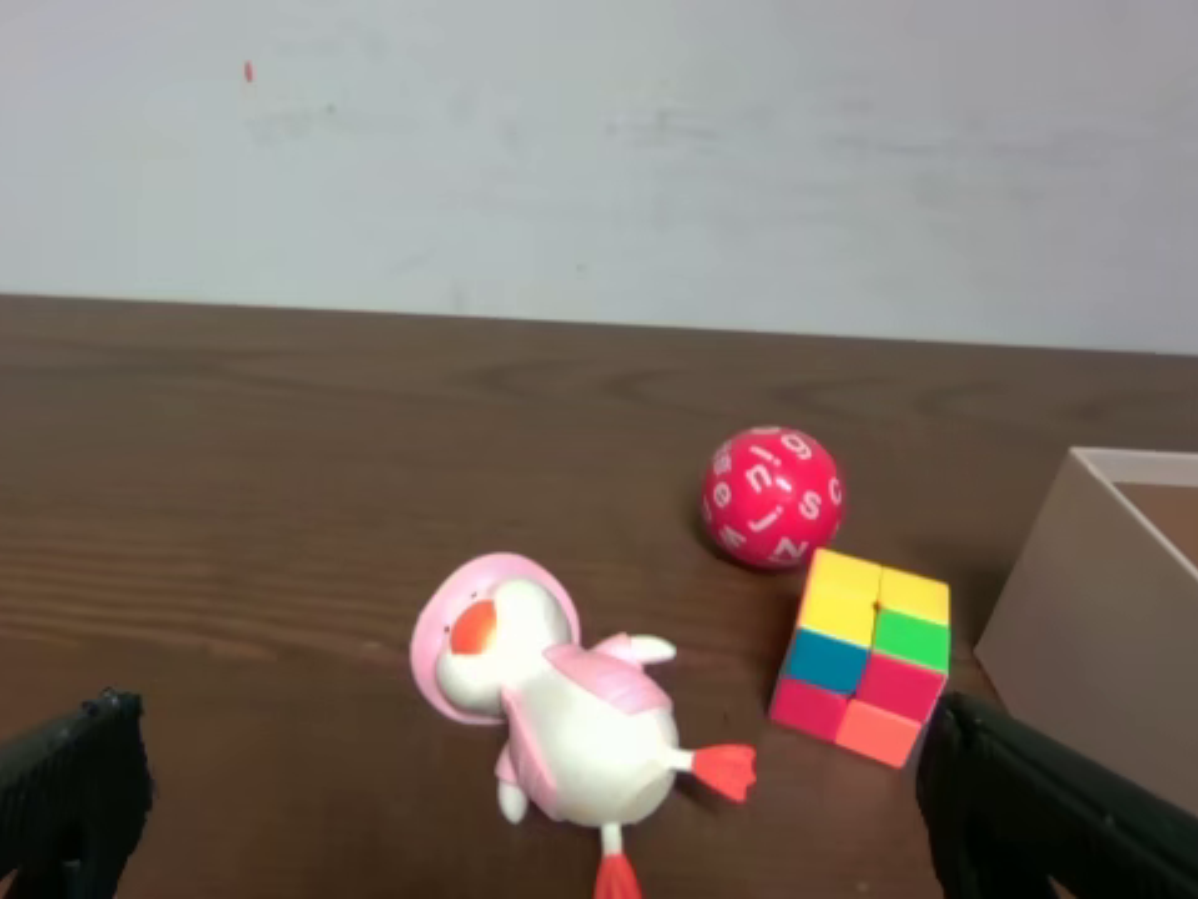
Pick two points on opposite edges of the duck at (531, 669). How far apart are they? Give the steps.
Physical span: about 10.1 cm
Edges: (448, 580), (657, 805)
Apparent span = sqrt((657 - 448)^2 + (805 - 580)^2) = 307 px
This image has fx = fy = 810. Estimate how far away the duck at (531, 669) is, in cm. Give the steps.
Distance = focal length * physical span / apparent span = 810 * 10.1 / 307 = 26.6 cm
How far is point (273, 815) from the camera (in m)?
0.263
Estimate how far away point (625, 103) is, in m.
0.523
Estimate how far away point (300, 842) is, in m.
0.256
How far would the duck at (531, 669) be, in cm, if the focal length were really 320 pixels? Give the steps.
Distance = focal length * physical span / apparent span = 320 * 10.1 / 307 = 10.5 cm
